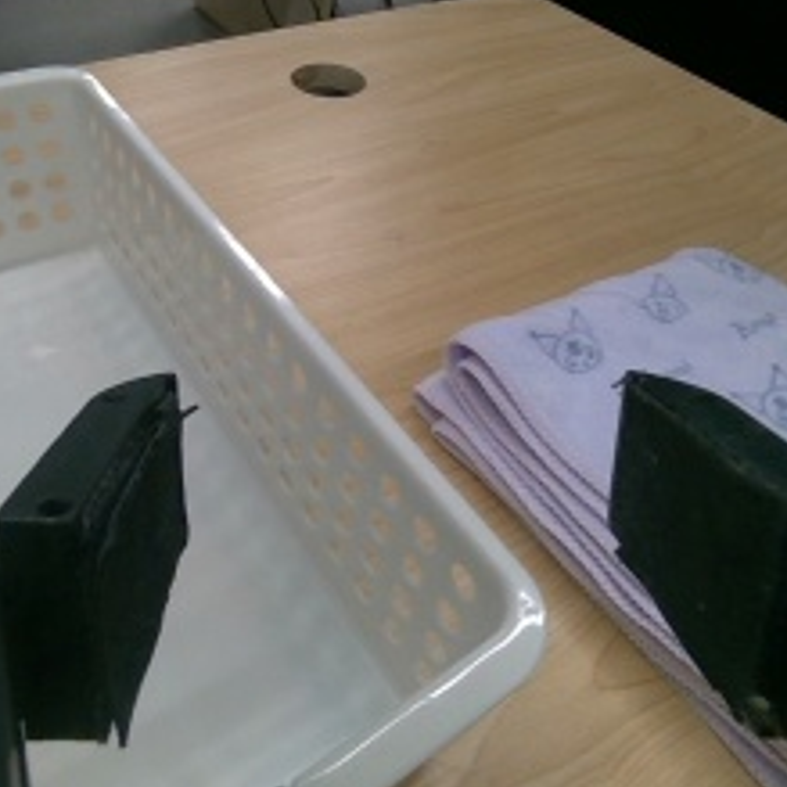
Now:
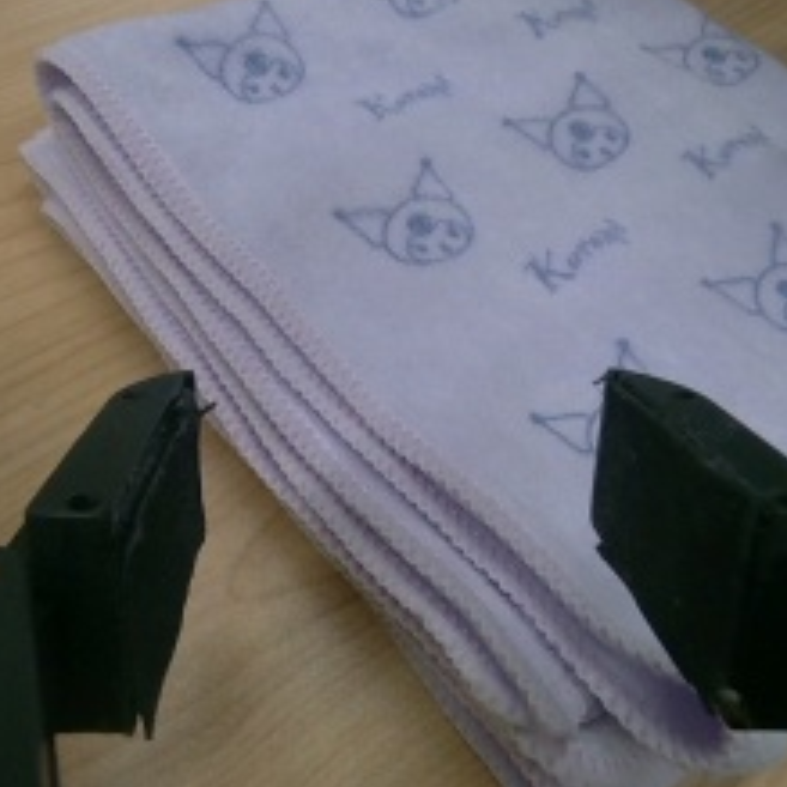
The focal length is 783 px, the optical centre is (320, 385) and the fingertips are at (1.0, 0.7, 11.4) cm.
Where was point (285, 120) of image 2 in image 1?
[596, 386]
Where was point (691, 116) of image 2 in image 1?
out of view
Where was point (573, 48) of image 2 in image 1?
[767, 347]
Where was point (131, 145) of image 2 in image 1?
[519, 399]
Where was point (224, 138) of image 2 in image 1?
[564, 396]
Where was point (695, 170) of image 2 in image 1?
out of view
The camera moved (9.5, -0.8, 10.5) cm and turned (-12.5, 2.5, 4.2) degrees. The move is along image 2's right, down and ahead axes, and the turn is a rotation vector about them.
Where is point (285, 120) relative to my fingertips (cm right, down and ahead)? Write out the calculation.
In image 1: (596, 386)
Lens distortion: small
With the camera's turn undone = (596, 386) rotated by (12.5, -2.5, -4.2) degrees = (558, 194)
Shift in x = 558 - 285 = 273 px
Pixels from centre = 558 - 320 = 238 px
Depth = (focal length · move right - pixels from centre · move ahead) / shift = (783 · 9.5 - 238 · 10.5) / 273 = (7438.5 - 2499) / 273 = 4939.5 / 273 = 18.1 cm
Right of the camera = (x - centre x) · depth / focal length = (285 - 320) · 18.1 / 783 = -0.8 cm
Down from the camera = (y - centre y) · depth / focal length = (120 - 385) · 18.1 / 783 = -6.1 cm
From the fingertips = (right, down, depth) - fingertips = (-0.8, -6.1, 18.1) - (1.0, 0.7, 11.4) = (-1.8, -6.8, 6.7) cm
Would the fingertips close on that exact spot? no
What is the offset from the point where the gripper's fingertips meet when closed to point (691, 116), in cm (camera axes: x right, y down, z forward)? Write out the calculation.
In image 1: out of view, so can't triangulate
Depth by eye ≈ 19.1 cm
Right of the camera = (x - centre x) · depth / focal length = (691 - 320) · 19.1 / 783 = 9.0 cm
Down from the camera = (y - centre y) · depth / focal length = (116 - 385) · 19.1 / 783 = -6.6 cm
From the fingertips = (right, down, depth) - fingertips = (9.0, -6.6, 19.1) - (1.0, 0.7, 11.4) = (8.0, -7.3, 7.7) cm
Would the fingertips close on that exact spot? no
